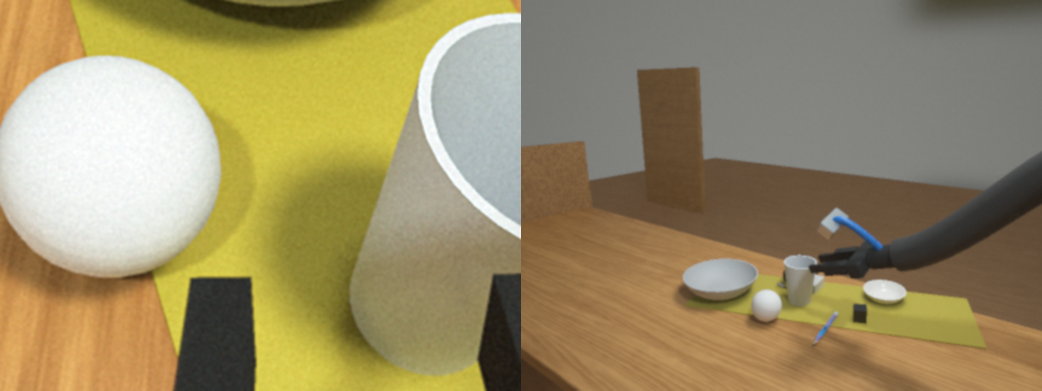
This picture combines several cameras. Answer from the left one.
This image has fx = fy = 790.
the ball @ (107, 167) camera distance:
8.3 inches
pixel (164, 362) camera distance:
9.9 inches
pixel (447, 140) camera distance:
9.7 inches
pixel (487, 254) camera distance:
7.3 inches
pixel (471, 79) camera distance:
8.9 inches
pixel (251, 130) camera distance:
12.0 inches
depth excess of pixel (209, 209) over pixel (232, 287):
5.2 inches
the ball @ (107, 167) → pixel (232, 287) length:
4.5 inches
